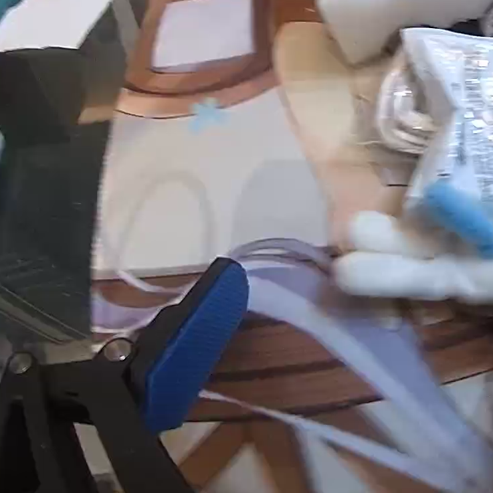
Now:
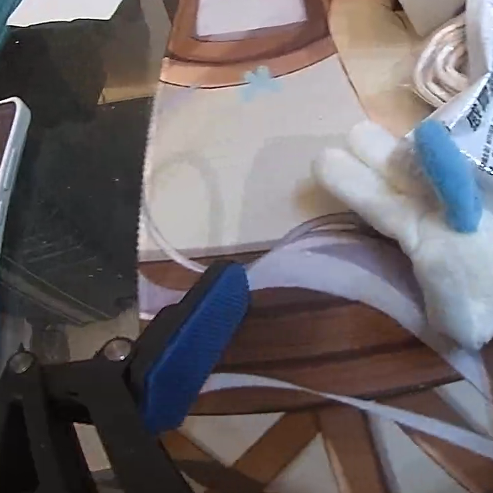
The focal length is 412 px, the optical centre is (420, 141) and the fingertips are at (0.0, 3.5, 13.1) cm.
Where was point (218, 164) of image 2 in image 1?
[166, 190]
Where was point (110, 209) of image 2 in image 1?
[70, 230]
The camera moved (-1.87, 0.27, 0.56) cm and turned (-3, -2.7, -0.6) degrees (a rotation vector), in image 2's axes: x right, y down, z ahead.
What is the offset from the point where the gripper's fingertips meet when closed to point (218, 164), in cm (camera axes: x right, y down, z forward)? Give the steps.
In image 1: (166, 190)
Lens distortion: too large to triangulate
Depth by eye ~ 13.6 cm
Right of the camera ~ -7.3 cm
Down from the camera ~ 0.8 cm
From the fingertips = (right, down, depth) - fingertips = (-7.3, 0.8, 13.6) - (0.0, 3.5, 13.1) = (-7.3, -2.7, 0.5) cm
Would the fingertips close on that exact spot? no
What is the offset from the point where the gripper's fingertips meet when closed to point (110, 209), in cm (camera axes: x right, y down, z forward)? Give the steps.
In image 1: (70, 230)
Lens distortion: too large to triangulate
Depth by eye ~ 11.9 cm
Right of the camera ~ -11.5 cm
Down from the camera ~ 2.5 cm
From the fingertips = (right, down, depth) - fingertips = (-11.5, 2.5, 11.9) - (0.0, 3.5, 13.1) = (-11.5, -1.0, -1.2) cm
Would the fingertips close on that exact spot? no
